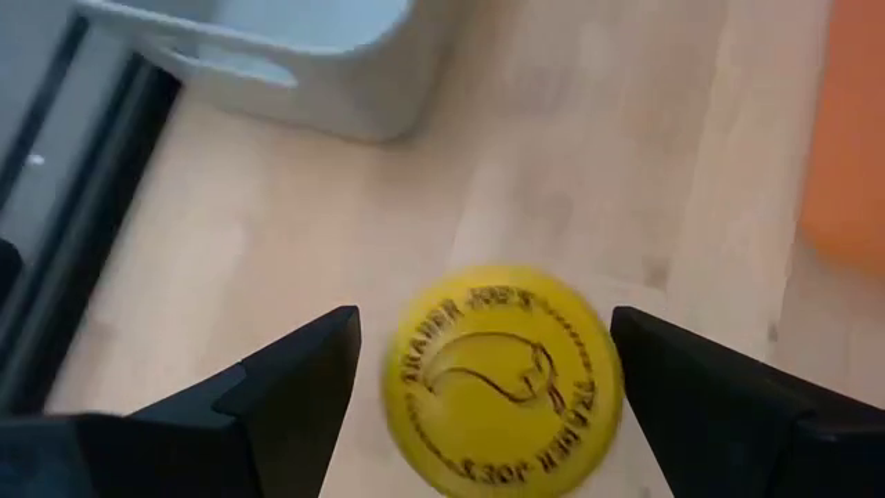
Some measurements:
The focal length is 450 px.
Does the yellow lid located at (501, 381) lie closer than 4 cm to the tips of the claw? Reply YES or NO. YES
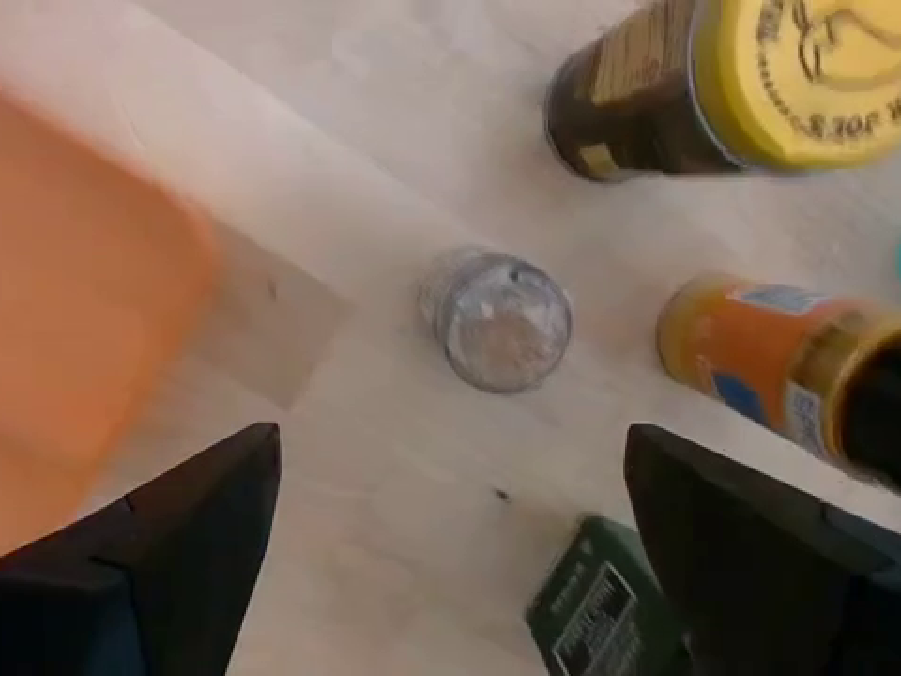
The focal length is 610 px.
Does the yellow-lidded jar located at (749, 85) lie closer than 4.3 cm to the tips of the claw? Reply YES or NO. NO
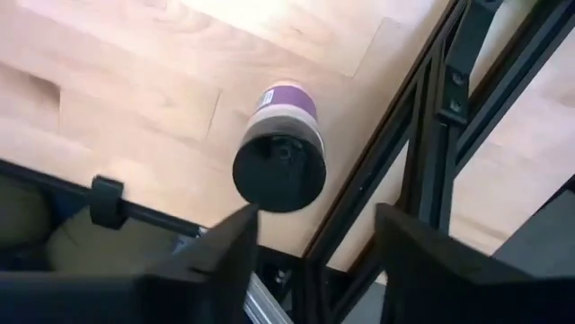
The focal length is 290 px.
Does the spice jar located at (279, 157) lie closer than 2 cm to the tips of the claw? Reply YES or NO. NO
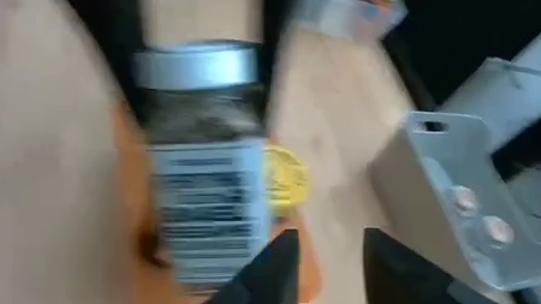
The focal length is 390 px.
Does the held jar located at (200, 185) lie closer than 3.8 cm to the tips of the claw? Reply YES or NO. NO
